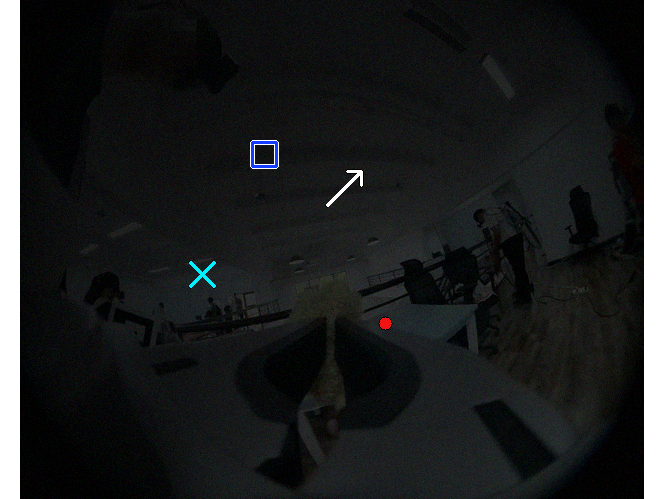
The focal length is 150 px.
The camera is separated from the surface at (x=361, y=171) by 12.2ft.
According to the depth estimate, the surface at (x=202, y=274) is 15.0ft from the camera.
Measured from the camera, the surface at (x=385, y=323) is 3.5ft away.
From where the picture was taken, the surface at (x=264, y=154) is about 7.8ft away.
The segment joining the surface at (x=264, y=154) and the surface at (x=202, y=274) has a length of 17.3ft.
